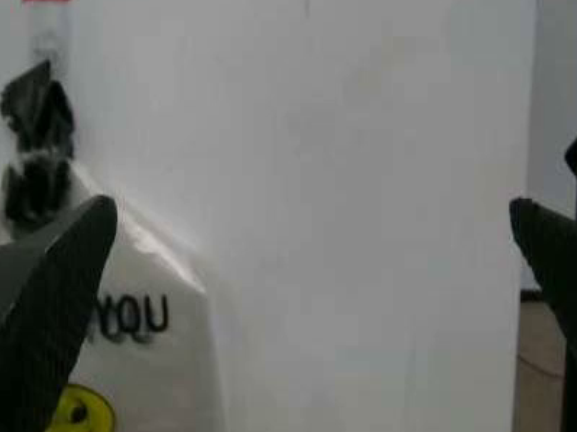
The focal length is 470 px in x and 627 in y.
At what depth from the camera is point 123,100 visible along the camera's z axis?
0.47 meters

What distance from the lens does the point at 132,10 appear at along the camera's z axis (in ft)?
1.51

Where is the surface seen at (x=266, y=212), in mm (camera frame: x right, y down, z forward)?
(-24, -3, 487)

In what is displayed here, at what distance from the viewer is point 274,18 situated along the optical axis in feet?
1.56

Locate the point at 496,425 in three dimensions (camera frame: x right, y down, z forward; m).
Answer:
(0.226, 0.172, 0.529)

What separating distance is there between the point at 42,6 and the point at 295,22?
0.831 ft

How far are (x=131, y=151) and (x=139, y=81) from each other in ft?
0.18

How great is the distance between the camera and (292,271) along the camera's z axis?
0.49 m

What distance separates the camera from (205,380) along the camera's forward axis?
47.2 centimetres

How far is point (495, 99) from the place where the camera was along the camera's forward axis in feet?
1.65

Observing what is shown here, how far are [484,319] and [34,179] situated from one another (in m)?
0.47

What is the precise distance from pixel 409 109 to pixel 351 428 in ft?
0.85

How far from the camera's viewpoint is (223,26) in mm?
470

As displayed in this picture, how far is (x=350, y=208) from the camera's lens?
0.49 meters

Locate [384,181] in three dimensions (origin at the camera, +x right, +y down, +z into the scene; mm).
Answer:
(100, -27, 498)

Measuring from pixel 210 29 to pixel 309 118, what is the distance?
0.396 ft

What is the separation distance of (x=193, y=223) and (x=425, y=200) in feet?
0.80

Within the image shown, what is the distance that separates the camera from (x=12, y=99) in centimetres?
44.0
